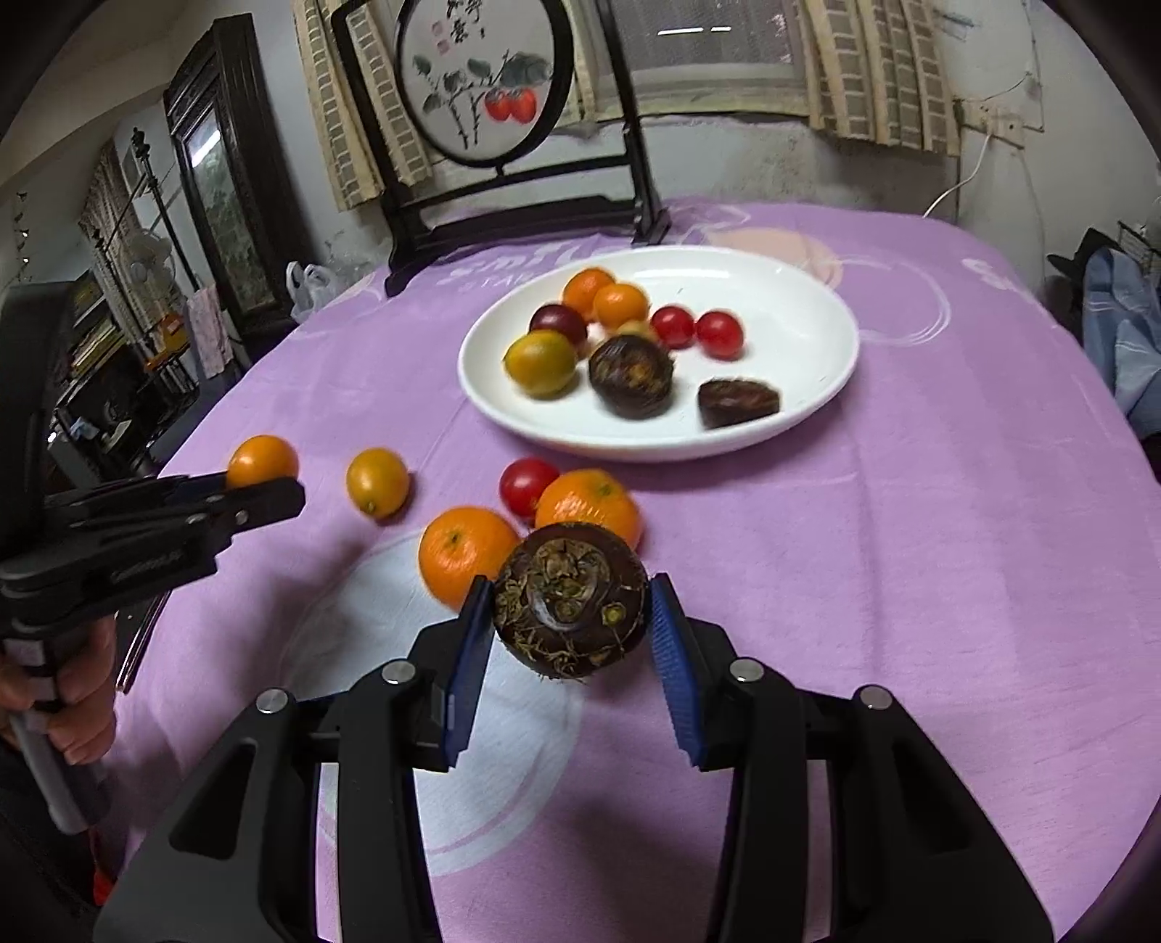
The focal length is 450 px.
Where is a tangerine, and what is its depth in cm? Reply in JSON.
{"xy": [465, 542], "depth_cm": 16.8}
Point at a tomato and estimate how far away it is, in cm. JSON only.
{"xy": [526, 479], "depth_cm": 19.7}
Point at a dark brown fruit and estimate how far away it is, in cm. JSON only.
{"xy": [574, 587], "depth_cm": 10.7}
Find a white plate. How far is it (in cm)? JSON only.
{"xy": [800, 328], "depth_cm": 26.0}
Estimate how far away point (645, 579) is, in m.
0.113
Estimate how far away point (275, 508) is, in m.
0.155
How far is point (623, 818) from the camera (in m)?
0.113
